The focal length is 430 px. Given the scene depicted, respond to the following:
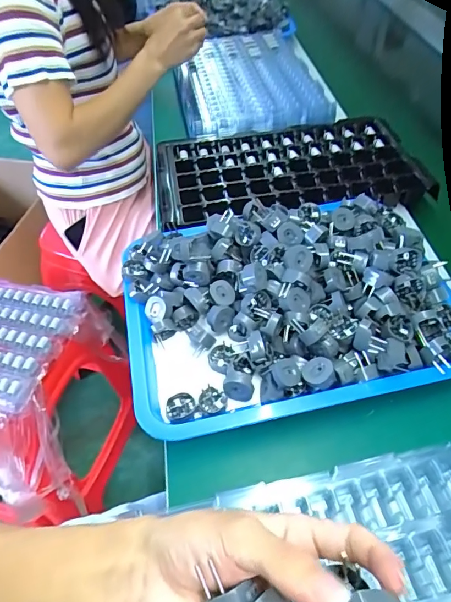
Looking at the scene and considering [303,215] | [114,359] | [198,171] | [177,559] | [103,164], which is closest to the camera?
[177,559]

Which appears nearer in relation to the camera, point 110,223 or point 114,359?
point 110,223

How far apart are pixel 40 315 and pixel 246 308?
0.494m

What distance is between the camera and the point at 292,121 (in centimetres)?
66.4

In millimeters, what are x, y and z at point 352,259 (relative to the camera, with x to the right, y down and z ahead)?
(127, -41, 432)

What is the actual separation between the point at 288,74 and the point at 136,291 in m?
0.511

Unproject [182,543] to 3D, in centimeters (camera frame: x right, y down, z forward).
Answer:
(-2.2, 12.4, 22.0)

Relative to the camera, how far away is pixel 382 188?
563 mm

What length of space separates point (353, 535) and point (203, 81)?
719 mm

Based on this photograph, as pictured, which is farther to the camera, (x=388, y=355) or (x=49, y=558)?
(x=388, y=355)

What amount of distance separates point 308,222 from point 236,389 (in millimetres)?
199

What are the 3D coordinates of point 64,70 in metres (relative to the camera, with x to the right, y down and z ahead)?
(-0.225, -0.321, 0.603)

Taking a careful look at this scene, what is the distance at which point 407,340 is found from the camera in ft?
1.298

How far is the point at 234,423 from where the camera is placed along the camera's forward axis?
0.365 meters

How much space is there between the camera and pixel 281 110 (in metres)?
0.669

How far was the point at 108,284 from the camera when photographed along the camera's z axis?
0.863m

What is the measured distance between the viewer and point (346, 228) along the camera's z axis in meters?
0.468

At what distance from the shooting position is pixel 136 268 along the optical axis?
1.562 feet

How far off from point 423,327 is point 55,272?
0.828 meters

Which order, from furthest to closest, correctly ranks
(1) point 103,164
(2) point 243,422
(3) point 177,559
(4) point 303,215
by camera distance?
(1) point 103,164 > (4) point 303,215 > (2) point 243,422 > (3) point 177,559

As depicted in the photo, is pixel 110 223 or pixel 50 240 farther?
pixel 50 240

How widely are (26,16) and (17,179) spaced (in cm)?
91.0

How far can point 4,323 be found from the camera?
2.495 ft
